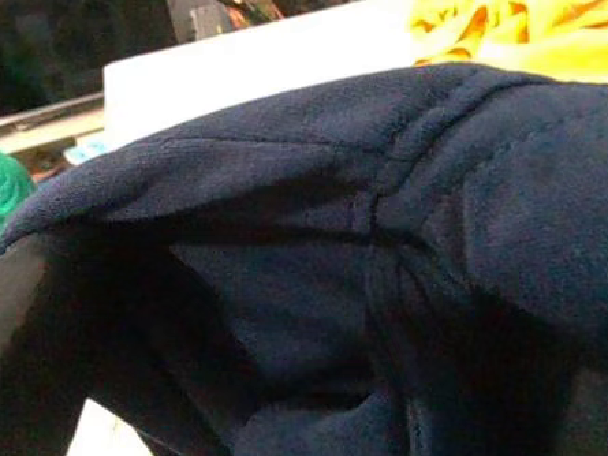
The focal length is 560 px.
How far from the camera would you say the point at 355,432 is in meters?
0.10

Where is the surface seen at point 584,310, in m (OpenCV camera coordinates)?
(0.030, 0.009, 0.063)

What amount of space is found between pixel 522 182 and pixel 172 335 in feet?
0.23

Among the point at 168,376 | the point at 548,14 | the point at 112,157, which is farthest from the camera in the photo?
the point at 548,14

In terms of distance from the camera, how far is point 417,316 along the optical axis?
0.09m

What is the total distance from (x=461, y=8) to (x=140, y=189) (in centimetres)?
52.2

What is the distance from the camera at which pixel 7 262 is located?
0.07m

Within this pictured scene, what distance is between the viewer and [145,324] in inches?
4.02

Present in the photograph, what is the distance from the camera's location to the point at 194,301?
104 mm

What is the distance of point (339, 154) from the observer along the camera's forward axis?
7.5 cm

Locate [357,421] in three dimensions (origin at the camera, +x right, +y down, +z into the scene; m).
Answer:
(0.009, 0.033, 0.098)

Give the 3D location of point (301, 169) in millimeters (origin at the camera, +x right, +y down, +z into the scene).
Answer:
(0, -8, 76)

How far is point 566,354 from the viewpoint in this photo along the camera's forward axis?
0.07 metres

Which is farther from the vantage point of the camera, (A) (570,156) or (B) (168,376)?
(B) (168,376)

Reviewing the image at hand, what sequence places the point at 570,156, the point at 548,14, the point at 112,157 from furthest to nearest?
the point at 548,14
the point at 112,157
the point at 570,156

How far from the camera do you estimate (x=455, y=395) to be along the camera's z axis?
9.0cm

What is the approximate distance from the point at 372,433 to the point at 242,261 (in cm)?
3.6

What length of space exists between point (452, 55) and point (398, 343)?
411mm

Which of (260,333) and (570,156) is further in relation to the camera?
(260,333)

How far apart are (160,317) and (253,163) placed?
0.04m

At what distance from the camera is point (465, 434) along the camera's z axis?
90 mm

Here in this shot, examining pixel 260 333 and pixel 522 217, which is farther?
pixel 260 333

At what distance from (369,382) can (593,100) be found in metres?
0.06
